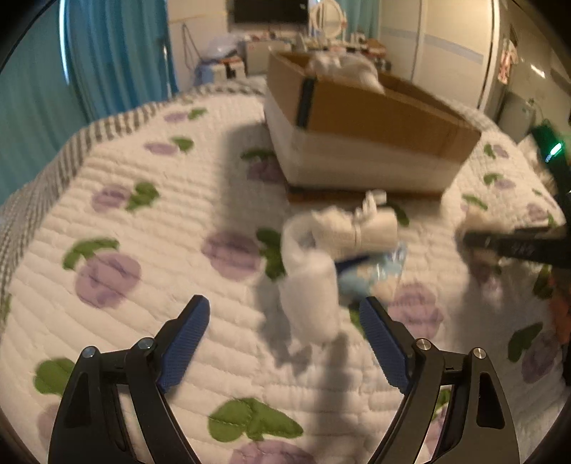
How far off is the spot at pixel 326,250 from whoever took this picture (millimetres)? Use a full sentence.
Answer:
The depth of the spot at pixel 326,250 is 127 mm.
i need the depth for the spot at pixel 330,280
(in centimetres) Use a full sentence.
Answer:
Looking through the camera, the spot at pixel 330,280 is about 11.3 cm away.
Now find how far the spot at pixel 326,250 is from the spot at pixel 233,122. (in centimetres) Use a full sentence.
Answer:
Measured in 3D, the distance from the spot at pixel 233,122 to the spot at pixel 326,250 is 24.8 cm.
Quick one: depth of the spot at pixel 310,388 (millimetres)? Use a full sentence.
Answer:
The range from the camera to the spot at pixel 310,388 is 106 mm.
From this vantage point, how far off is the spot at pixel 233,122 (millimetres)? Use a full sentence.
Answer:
In this image, the depth of the spot at pixel 233,122 is roughly 277 mm.
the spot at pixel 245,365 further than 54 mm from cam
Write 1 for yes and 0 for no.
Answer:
1
